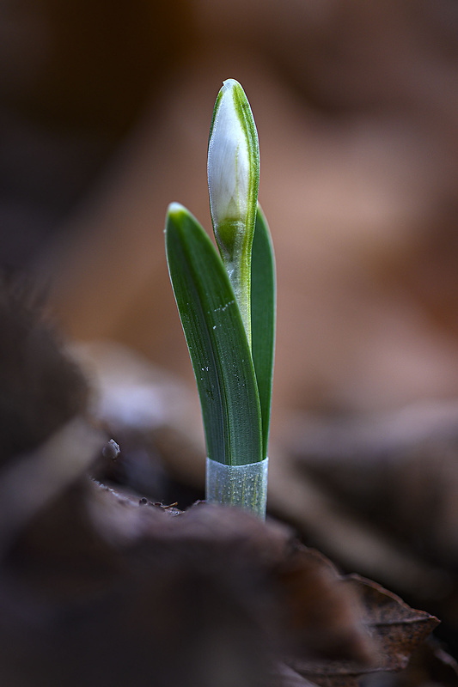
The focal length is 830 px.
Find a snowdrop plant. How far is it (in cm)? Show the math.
Pixel: (230, 306)
Endpoints: (223, 86), (237, 505)
Apparent size = √((237 − 223)² + (505 − 86)²) = 419 px
Real size ≈ 6.0 cm
Depth = focal length × real size / apparent size = 830 × 6.0 / 419 = 11.9 cm
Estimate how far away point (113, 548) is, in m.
0.086
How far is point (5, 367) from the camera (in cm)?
9.4
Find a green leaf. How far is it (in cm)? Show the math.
Pixel: (215, 342)
Endpoints: (179, 205), (246, 463)
Apparent size = √((246 − 179)² + (463 − 205)²) = 267 px
Real size ≈ 3.7 cm
Depth = focal length × real size / apparent size = 830 × 3.7 / 267 = 11.5 cm
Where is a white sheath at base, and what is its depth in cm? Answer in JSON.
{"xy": [238, 485], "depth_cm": 12.1}
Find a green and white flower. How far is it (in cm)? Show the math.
Pixel: (235, 187)
Endpoints: (230, 79), (248, 339)
Apparent size = √((248 − 230)² + (339 − 79)²) = 261 px
Real size ≈ 3.7 cm
Depth = focal length × real size / apparent size = 830 × 3.7 / 261 = 11.8 cm
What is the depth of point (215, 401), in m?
0.122
